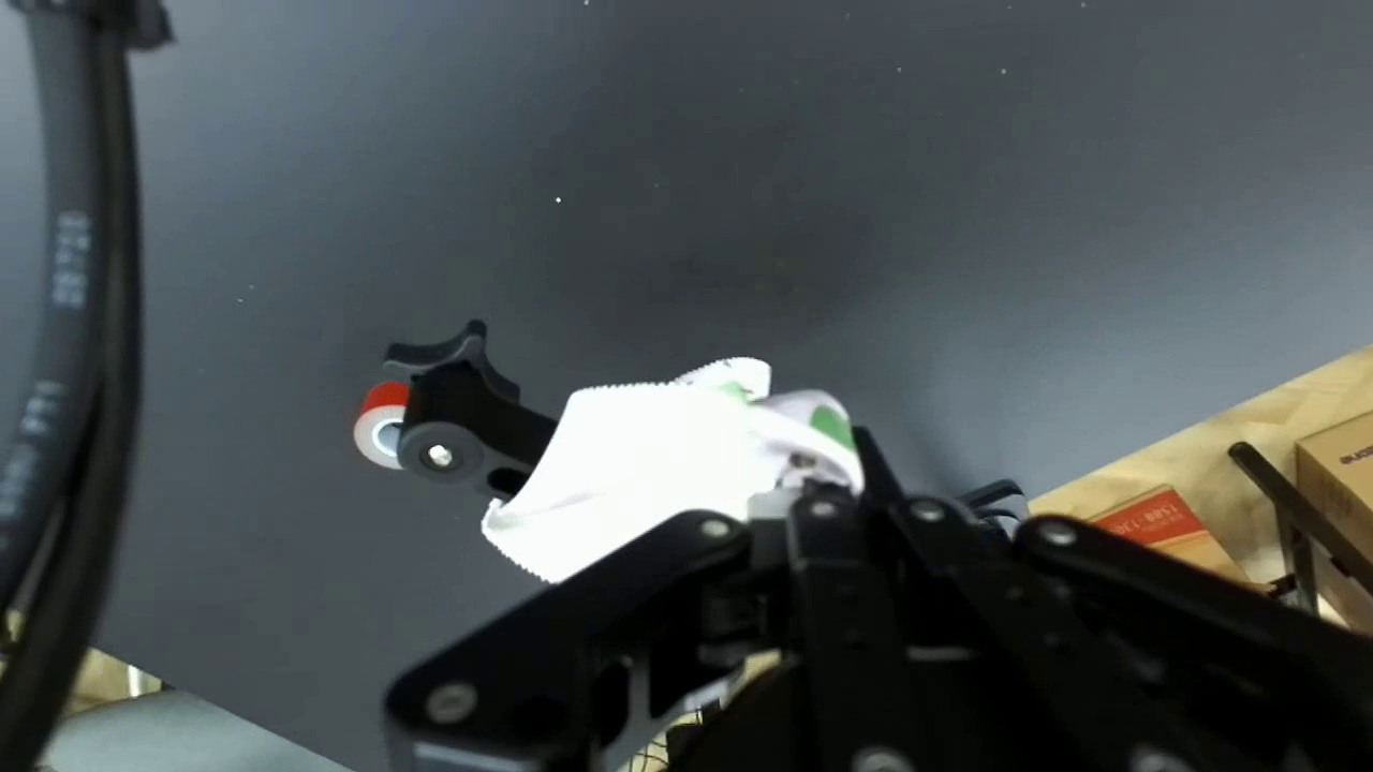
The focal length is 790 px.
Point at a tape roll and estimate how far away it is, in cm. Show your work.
Position in the image: (383, 405)
Edges: (375, 464), (384, 383)
Size in the image = √((384 - 375)² + (464 - 383)²) = 81 px
True size ≈ 5.3 cm
Distance = focal length · true size / size in the image = 790 · 5.3 / 81 = 51.7 cm
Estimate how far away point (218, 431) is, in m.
0.493
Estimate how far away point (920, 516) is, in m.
0.127
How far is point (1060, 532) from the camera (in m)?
0.120
